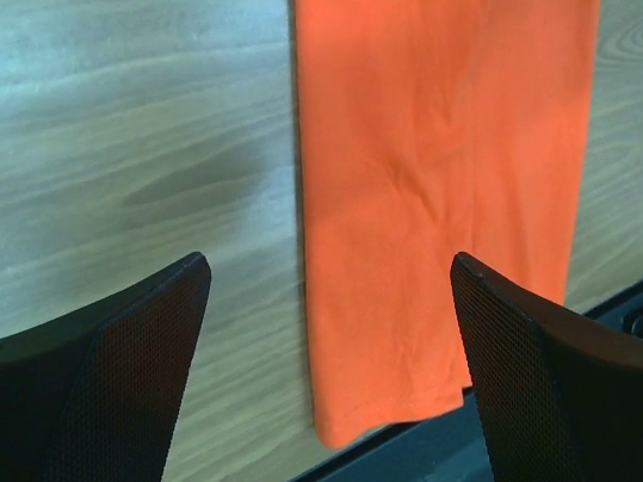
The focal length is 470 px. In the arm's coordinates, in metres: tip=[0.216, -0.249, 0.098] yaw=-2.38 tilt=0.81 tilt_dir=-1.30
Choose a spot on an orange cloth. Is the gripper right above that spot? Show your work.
Orange cloth: pixel (447, 26)
Spot straight below the gripper: (254, 217)
Error right in the picture ≈ 0.107 m
Error up in the picture ≈ 0.094 m
Picture right, in the arm's axes = (cos(yaw), sin(yaw)) = (cos(-2.38), sin(-2.38)) = (-0.724, -0.690)
Picture up, in the arm's axes = (-sin(yaw), cos(yaw)) = (0.690, -0.724)
Move = error right × picture right + error up × picture up = 0.107 × (-0.724, -0.690) + 0.094 × (0.690, -0.724) = (-0.013, -0.142) m
Goal = tip + move = (0.216, -0.249) + (-0.013, -0.142) = (0.203, -0.391) m
Distance to move = √((-0.013)² + (-0.142)²) = 0.143 m
Lined up (within 0.02 m)? 0.143 ≥ 0.02, so no
